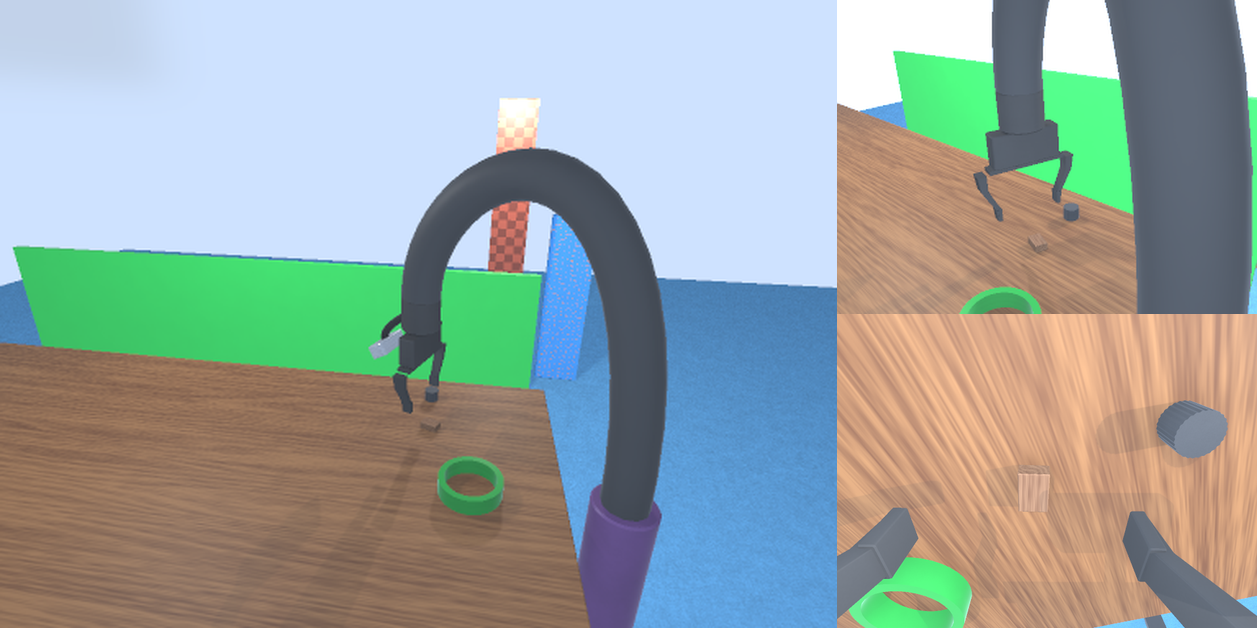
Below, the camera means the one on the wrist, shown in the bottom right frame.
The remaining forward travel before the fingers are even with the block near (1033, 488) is 4.6 cm.
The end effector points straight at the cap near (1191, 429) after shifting 8.5 cm to the right and 2.9 cm up.
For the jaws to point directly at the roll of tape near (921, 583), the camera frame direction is down.
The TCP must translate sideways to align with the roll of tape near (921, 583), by 8.7 cm to the left.
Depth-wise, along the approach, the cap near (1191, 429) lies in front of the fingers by 3.9 cm.
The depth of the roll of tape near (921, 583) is 17.3 cm.
